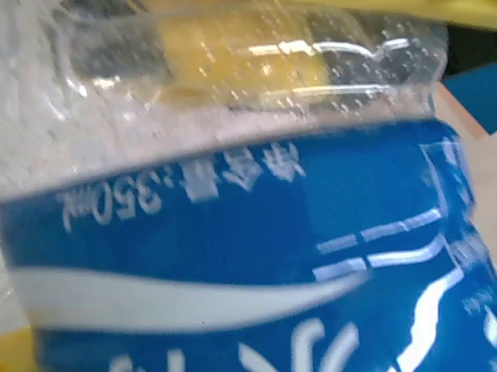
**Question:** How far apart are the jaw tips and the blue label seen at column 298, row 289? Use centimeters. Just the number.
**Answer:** 4.8

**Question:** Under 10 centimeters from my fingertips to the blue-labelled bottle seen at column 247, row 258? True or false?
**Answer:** True

